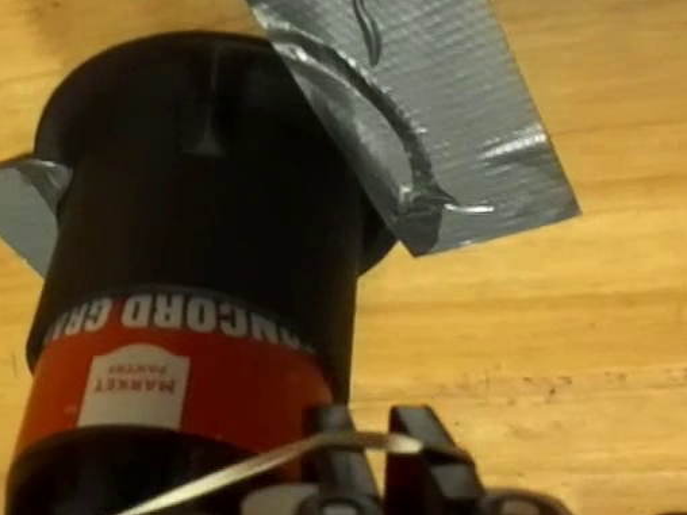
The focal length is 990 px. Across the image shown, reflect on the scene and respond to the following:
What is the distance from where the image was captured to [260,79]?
24.8 cm

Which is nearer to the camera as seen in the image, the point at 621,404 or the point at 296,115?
the point at 296,115

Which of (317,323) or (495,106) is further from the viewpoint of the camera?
(495,106)

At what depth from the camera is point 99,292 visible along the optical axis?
21.9cm

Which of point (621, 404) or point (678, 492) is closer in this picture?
point (621, 404)

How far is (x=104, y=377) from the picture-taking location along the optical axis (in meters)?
0.203

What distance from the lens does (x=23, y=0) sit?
239 mm

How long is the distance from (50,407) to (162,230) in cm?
4.8

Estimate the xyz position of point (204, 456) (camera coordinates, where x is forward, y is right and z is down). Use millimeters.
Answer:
(196, -28, 40)

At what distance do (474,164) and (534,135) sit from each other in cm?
1.8

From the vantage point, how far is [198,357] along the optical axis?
20.8 centimetres

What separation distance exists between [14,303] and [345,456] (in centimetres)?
23.1

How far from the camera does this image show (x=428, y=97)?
0.258 meters

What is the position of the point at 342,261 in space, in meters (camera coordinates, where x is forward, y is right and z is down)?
(0.255, -0.001, 0.001)

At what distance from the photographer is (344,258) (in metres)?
0.256

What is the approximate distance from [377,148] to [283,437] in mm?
91

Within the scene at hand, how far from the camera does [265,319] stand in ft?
0.724

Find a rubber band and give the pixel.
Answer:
(208, 487)
